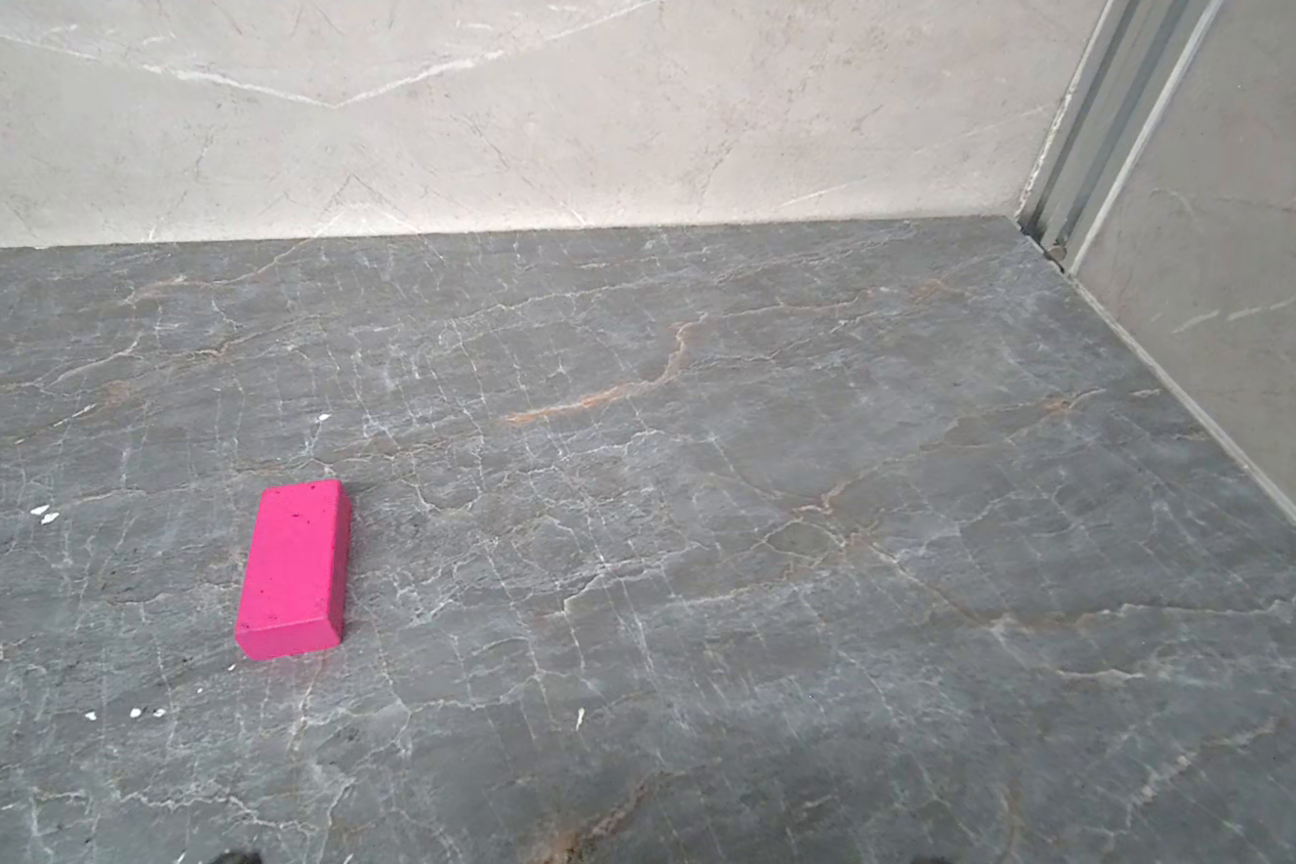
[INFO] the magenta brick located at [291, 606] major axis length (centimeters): 5.9
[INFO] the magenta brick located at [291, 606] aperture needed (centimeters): 3.2
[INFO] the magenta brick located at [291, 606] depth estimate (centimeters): 20.6
